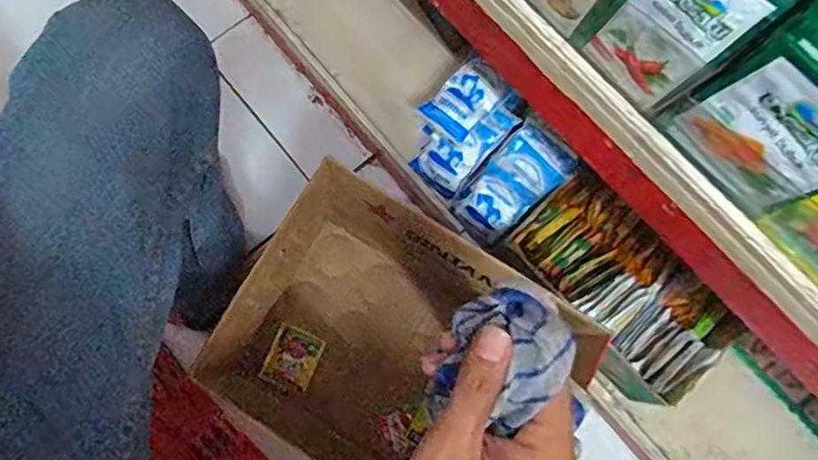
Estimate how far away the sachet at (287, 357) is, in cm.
79.3
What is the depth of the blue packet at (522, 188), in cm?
73.4
